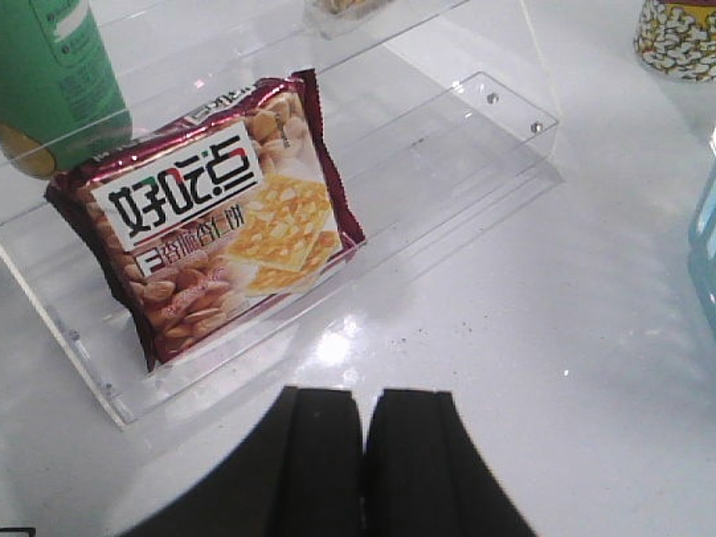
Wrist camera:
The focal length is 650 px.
How far does the snack bag at (217, 214) lie from the point of view of this shot?
(A) 136 cm
(B) 33 cm
(C) 67 cm
(D) 16 cm
B

Width across the snack bag at (217, 214), please.
(A) 6 cm
(B) 3 cm
(C) 13 cm
C

